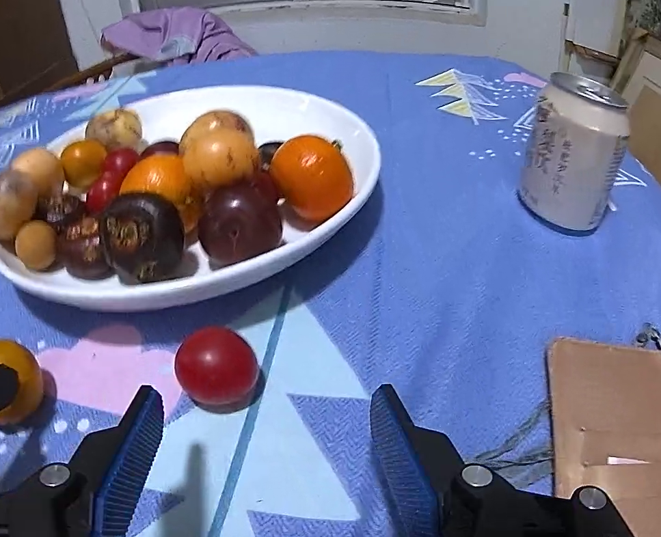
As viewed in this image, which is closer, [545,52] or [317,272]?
[317,272]

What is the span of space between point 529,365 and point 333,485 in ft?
0.332

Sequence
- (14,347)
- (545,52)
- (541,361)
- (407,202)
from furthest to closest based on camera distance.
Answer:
(545,52), (407,202), (541,361), (14,347)

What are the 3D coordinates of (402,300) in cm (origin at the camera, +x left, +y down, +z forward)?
(-3.5, 1.5, 20.1)

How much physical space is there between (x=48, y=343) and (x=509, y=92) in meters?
0.481

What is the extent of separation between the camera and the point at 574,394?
0.501 ft

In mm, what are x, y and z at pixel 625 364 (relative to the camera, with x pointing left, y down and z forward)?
(-143, 42, 161)

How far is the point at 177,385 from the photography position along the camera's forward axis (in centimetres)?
16.4

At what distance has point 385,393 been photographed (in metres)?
0.115

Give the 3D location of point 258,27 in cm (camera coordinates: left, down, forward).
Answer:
(20.5, -77.5, 117.8)

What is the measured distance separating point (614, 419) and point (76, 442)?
0.227m

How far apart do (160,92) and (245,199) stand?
13.32 inches

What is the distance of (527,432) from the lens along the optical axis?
0.147m

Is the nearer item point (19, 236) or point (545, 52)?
point (19, 236)

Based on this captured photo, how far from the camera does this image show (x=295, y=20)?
3.799ft

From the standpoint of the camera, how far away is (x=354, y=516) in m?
0.126

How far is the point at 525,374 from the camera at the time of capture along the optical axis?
0.168m

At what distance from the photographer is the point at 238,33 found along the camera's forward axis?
1189mm

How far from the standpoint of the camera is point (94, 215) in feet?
0.671

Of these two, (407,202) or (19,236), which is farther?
(407,202)

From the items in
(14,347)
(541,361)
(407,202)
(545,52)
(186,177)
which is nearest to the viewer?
(14,347)

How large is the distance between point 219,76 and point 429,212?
0.331 m

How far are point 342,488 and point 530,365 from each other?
0.326ft
